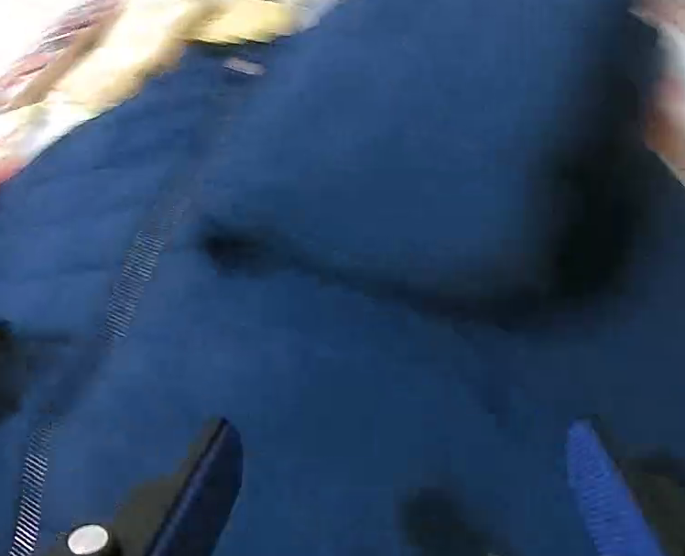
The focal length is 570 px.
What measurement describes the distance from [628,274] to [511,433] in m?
0.069

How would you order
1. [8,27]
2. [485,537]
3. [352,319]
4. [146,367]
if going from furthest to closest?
[8,27] > [146,367] > [352,319] > [485,537]

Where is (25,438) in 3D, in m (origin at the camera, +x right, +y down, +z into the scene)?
(-0.155, 0.075, 0.235)

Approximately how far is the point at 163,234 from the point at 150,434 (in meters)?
0.127

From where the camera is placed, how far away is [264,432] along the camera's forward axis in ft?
0.620

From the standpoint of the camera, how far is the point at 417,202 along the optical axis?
0.185 meters

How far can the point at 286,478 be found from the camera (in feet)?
0.576

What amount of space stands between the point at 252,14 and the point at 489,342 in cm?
101.9

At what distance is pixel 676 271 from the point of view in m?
0.168

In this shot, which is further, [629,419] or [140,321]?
[140,321]

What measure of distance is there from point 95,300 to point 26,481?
104mm

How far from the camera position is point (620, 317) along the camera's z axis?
0.167m

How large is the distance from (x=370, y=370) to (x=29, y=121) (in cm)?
56.6

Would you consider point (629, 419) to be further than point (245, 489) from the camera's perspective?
No

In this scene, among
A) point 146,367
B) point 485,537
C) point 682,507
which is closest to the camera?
point 682,507

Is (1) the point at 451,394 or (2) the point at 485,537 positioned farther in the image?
(1) the point at 451,394

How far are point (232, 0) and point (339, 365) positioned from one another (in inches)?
44.82

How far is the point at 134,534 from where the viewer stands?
7.8 cm

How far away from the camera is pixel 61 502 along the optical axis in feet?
0.660

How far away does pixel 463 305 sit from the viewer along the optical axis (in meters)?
0.189

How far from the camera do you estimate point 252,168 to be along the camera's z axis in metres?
0.226

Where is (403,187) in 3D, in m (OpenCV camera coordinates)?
(0.020, -0.030, 0.188)

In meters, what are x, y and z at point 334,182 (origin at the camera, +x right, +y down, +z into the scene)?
(-0.003, -0.034, 0.202)
